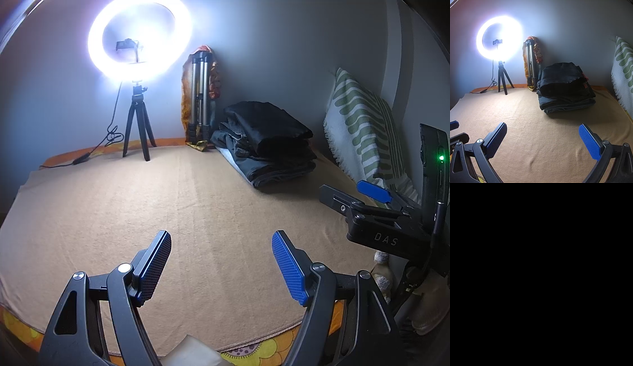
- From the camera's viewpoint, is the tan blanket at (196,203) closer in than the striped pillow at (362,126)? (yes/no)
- yes
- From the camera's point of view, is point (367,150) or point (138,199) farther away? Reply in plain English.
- That would be point (367,150).
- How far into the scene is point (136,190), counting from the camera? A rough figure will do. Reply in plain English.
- It's 14 inches away.
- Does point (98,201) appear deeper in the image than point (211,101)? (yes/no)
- no
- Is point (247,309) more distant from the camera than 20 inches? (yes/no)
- no
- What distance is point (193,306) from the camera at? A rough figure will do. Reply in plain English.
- I'd estimate 7 inches.
